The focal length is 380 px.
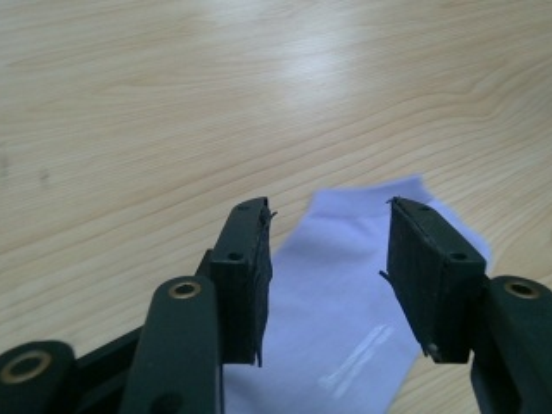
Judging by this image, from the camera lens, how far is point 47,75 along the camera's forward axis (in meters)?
0.27

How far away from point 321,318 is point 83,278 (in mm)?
117

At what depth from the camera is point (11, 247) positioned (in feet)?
0.64

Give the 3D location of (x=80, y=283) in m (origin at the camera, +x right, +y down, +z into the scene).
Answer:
(-0.094, 0.037, 0.184)

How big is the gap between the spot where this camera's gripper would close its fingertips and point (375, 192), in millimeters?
109

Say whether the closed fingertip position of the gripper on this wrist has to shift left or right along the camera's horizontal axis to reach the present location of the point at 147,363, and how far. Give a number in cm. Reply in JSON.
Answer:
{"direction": "left", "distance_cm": 3.3}

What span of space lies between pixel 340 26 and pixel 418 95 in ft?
0.33

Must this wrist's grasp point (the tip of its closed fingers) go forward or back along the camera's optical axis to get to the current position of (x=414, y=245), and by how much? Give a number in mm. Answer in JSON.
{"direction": "back", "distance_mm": 30}

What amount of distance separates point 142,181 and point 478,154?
211 millimetres

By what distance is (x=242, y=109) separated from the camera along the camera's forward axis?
0.839 ft

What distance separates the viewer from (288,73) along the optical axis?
0.918ft

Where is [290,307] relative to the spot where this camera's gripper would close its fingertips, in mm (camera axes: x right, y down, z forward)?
(-7, 40, 62)

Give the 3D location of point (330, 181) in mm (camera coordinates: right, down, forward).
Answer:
(33, -15, 223)

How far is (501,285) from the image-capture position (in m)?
0.07

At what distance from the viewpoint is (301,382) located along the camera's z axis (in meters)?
0.16

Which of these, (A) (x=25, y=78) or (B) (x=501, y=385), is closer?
(B) (x=501, y=385)

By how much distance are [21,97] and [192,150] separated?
0.13 meters

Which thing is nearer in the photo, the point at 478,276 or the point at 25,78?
the point at 478,276

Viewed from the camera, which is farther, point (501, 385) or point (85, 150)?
point (85, 150)

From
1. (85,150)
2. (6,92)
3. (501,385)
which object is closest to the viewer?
(501,385)

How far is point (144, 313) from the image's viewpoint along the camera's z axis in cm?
17.6

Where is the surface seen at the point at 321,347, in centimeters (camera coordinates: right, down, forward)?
(2.0, 6.2, 16.5)

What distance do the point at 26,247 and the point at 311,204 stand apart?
0.489ft

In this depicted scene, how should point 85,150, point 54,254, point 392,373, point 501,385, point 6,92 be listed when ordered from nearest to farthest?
point 501,385 → point 392,373 → point 54,254 → point 85,150 → point 6,92

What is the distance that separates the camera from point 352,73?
0.28 m

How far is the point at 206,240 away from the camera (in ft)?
0.65

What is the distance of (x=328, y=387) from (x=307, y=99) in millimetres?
186
